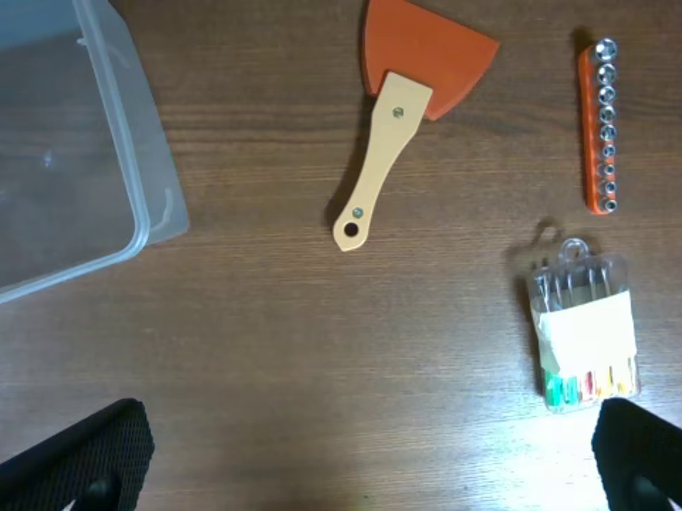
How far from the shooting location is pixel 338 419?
1.188ft

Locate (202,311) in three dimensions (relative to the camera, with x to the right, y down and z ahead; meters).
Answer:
(-0.105, 0.043, 0.359)

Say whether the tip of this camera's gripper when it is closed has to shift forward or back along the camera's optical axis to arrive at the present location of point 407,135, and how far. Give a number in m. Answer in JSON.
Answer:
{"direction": "forward", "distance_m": 0.231}

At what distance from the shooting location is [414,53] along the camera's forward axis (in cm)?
32.7

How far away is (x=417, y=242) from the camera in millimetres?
347

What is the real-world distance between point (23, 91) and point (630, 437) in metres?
0.423

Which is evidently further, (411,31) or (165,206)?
(165,206)

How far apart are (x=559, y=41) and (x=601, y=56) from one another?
1.30 inches

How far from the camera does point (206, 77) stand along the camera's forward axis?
343 millimetres

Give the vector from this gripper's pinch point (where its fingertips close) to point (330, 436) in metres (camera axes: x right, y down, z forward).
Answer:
(-0.013, 0.108, 0.269)

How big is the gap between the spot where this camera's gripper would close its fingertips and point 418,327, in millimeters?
265

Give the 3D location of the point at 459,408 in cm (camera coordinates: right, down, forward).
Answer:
(9.4, 12.0, 35.8)

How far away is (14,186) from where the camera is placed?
356 millimetres

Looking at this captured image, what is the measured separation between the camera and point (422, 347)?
35.5cm

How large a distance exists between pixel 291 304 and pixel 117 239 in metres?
0.141

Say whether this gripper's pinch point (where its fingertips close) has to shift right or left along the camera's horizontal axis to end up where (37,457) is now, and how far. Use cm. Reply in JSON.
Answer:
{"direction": "left", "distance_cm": 5.0}

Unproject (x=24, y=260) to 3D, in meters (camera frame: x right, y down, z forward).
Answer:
(-0.240, 0.004, 0.361)

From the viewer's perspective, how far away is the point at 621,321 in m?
0.320

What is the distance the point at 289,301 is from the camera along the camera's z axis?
355 millimetres

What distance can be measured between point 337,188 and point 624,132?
0.722ft

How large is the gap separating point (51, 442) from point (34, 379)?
35.7cm

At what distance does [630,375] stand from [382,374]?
7.32 inches

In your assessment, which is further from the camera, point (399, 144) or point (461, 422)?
point (461, 422)

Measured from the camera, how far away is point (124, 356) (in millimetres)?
364

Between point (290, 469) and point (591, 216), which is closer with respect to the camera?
point (591, 216)
